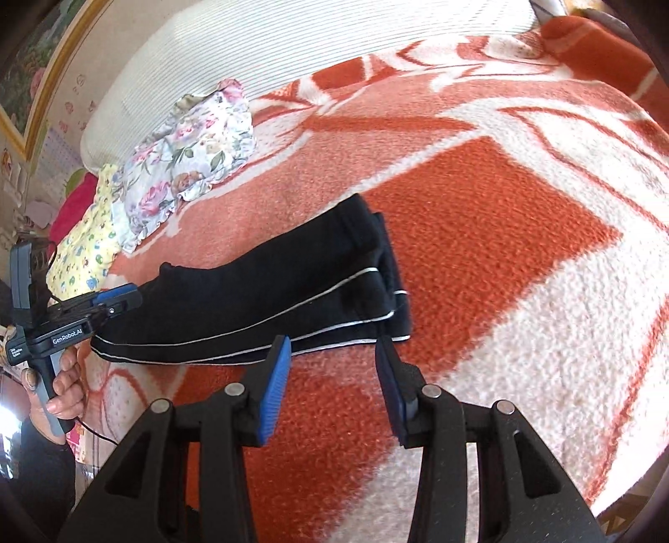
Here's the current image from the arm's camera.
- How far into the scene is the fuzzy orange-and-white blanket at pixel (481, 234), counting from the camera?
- around 15.6 cm
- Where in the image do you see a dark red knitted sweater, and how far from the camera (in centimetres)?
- I don't see the dark red knitted sweater anywhere in the frame.
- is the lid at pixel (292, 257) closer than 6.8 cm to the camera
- I can't tell, because I don't see any lid.
